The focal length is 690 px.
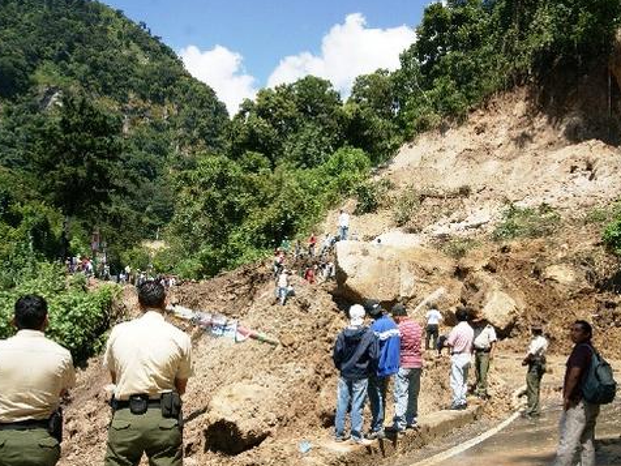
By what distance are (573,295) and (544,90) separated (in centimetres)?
1246

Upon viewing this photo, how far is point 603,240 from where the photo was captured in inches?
634

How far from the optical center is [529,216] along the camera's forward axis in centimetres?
1935

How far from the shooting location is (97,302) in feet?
61.2

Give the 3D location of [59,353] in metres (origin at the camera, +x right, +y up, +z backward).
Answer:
(-1.41, -0.67, -3.81)

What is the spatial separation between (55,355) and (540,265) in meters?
14.1

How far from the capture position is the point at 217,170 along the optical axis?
2944 centimetres

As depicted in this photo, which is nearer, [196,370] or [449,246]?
[196,370]

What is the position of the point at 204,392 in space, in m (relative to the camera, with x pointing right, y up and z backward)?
(-2.01, -3.01, -12.92)

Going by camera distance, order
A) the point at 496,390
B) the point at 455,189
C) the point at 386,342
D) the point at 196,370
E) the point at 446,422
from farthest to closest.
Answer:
the point at 455,189 → the point at 196,370 → the point at 496,390 → the point at 446,422 → the point at 386,342

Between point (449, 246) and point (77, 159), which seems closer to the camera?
point (449, 246)

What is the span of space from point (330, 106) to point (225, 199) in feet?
64.1

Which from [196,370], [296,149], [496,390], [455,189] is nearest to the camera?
[496,390]

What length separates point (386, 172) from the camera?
94.4 ft

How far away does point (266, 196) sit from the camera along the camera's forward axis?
29.0 meters

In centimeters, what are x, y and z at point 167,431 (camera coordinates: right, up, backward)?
(-81, -112, -385)

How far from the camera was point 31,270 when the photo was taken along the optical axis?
87.0 feet

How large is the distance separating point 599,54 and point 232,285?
14883 mm

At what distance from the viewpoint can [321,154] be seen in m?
41.5

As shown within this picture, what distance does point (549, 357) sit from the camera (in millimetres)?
14253

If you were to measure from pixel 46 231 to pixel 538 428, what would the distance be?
36180 millimetres

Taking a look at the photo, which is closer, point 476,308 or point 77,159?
point 476,308

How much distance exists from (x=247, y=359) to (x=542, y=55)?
1797cm
